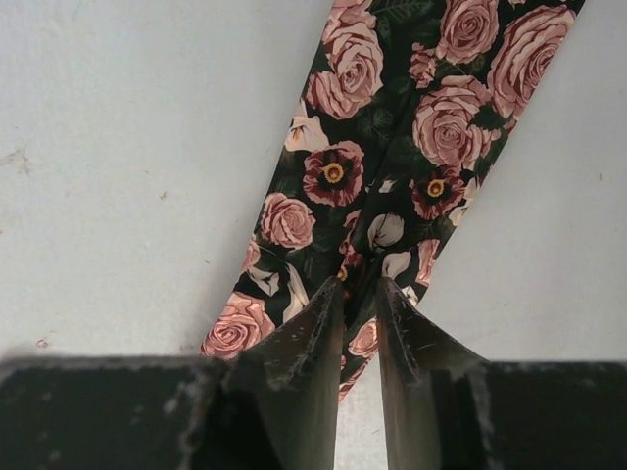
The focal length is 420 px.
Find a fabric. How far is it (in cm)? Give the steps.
Location: (430, 66)
Endpoints: (292, 122), (463, 215)
Size in pixels = √((463 - 292)² + (215 - 122)²) = 195 px
Real size ≈ 7.1 cm
Depth = focal length × real size / size in pixels = 420 × 7.1 / 195 = 15.3 cm
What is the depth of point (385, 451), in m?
0.197
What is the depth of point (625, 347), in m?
0.191
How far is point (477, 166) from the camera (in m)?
0.154
